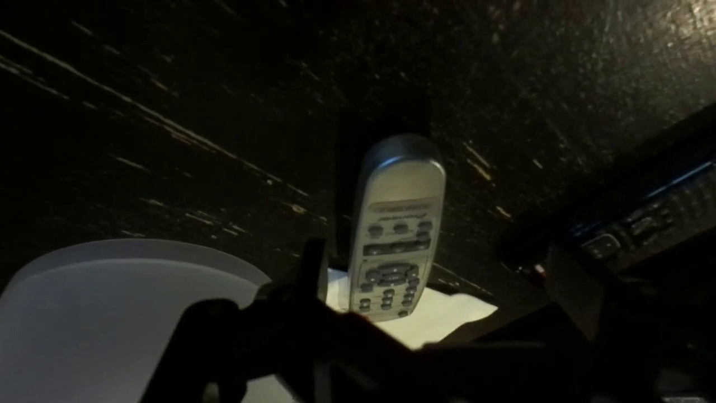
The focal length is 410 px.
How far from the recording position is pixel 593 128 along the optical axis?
201 millimetres

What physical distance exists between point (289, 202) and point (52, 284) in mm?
114

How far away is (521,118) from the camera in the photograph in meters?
0.19

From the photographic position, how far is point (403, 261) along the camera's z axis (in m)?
0.22

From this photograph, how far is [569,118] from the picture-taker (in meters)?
0.19

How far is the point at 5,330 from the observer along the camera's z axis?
0.577 ft

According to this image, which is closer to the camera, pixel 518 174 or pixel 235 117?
pixel 235 117

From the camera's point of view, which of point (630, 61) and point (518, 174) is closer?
point (630, 61)

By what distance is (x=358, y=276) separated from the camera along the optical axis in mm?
227

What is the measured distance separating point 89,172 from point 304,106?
9.6 centimetres

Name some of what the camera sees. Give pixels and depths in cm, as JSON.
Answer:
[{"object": "slim silver-grey remote", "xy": [394, 240], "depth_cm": 20.3}]

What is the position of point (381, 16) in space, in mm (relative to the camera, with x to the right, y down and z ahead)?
(7, -65, 143)

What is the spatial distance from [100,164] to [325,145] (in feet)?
0.31

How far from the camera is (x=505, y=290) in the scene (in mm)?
314

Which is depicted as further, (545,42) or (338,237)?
(338,237)

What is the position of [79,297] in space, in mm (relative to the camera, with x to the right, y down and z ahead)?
(-126, 42, 184)

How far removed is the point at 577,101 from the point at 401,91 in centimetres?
8.4

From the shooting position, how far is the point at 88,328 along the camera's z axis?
17.4 centimetres
